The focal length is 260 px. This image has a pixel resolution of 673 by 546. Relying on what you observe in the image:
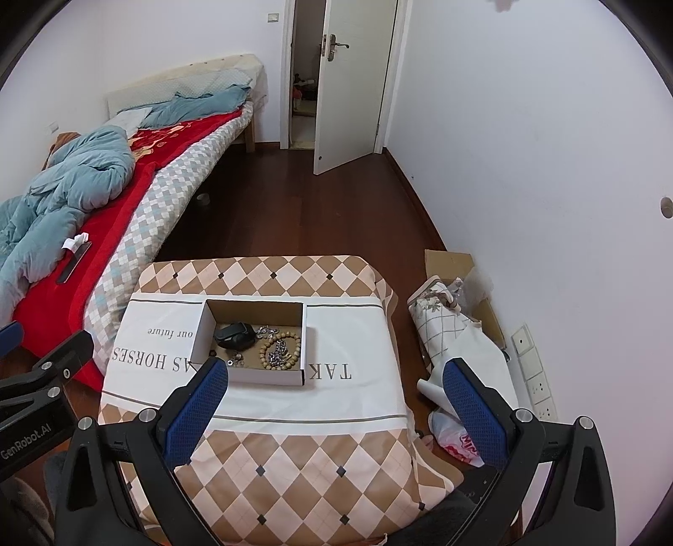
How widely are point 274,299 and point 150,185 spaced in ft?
2.389

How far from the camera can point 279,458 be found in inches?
12.87

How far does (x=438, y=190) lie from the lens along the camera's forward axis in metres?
1.314

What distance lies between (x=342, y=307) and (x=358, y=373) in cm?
14.4

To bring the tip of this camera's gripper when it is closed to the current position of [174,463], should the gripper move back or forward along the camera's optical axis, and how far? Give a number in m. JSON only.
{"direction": "back", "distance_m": 0.072}

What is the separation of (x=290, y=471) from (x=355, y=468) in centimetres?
9.8

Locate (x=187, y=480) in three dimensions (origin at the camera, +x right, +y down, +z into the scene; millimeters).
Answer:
(-233, 309, 272)

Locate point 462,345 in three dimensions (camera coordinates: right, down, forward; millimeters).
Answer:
(420, 197, 765)

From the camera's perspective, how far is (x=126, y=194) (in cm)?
66.2

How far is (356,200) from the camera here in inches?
64.27

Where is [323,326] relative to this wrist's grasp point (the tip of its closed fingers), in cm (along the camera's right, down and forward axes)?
(-2.3, 4.3, 36.0)

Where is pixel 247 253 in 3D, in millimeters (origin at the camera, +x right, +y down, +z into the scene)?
(-434, -161, 1238)

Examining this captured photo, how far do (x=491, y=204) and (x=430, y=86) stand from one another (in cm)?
96.8

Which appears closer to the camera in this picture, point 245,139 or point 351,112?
point 351,112

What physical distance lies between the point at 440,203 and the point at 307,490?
4.657 feet

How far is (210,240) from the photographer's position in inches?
50.42

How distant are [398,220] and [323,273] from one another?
1.118 metres

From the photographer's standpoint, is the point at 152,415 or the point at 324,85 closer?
the point at 152,415

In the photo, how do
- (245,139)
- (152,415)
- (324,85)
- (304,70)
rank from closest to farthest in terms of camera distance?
(152,415), (324,85), (245,139), (304,70)

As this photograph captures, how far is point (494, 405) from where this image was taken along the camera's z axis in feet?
0.235

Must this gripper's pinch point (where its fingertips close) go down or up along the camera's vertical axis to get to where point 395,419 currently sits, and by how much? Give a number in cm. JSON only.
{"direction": "down", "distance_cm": 18.6}

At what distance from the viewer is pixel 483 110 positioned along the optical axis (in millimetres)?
793

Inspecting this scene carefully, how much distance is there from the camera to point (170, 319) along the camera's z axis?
0.460m

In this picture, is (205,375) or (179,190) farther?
(179,190)

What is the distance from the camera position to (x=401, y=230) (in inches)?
58.18

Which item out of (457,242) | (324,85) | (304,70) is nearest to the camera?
(457,242)

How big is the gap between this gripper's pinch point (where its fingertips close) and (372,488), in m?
0.331
